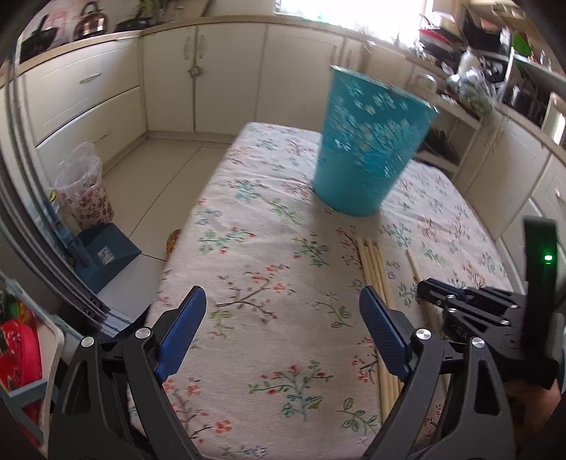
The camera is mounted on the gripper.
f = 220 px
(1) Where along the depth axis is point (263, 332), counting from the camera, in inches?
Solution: 5.9 in
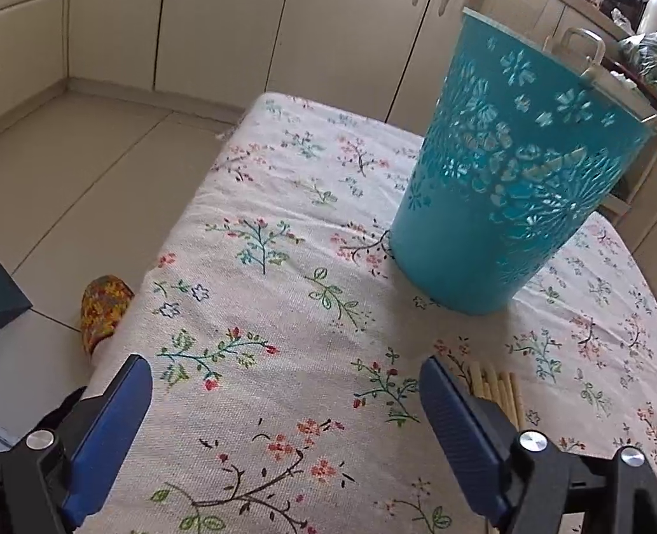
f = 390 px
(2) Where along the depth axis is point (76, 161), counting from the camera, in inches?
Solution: 34.4 in
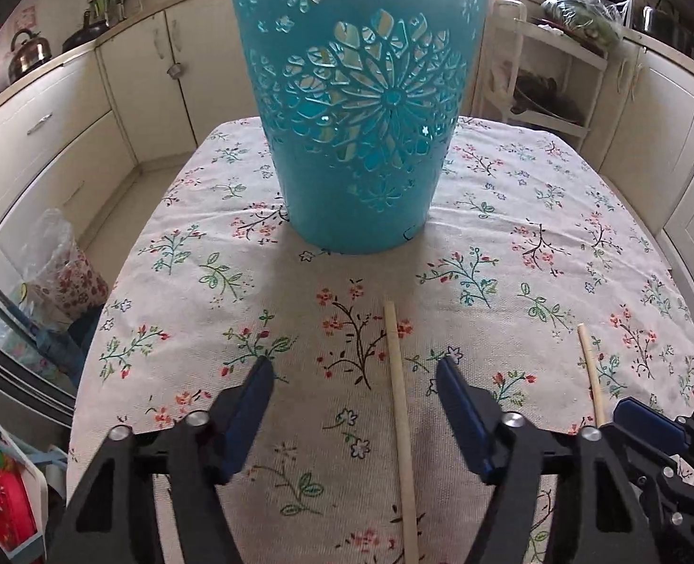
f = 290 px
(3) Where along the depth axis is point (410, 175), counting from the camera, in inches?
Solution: 5.3 in
